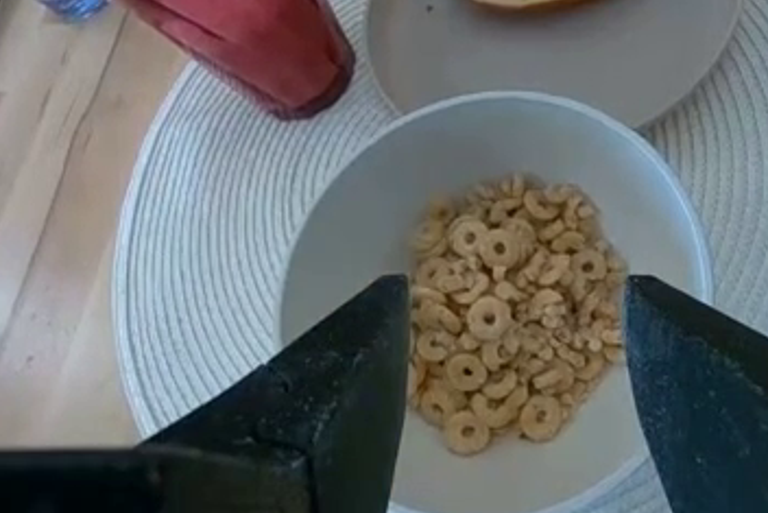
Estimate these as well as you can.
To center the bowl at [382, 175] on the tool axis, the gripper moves 3.9 centimetres left and 3.9 centimetres down.
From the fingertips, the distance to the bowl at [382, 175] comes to 17.8 centimetres.
